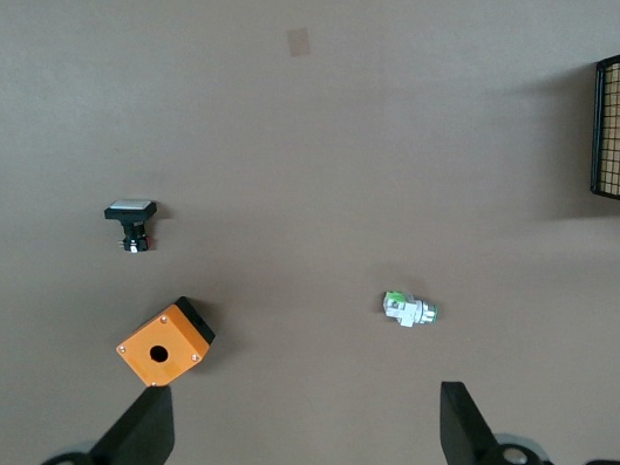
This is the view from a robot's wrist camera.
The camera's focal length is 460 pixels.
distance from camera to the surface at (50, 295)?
Roughly 609 millimetres from the viewpoint.
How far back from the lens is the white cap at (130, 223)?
Looks like 550 millimetres.
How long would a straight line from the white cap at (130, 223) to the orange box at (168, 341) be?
The distance is about 146 millimetres.
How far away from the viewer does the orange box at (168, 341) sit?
The camera is 543 millimetres from the orange box at (168, 341).
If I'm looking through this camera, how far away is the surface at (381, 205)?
Maybe 555 millimetres.
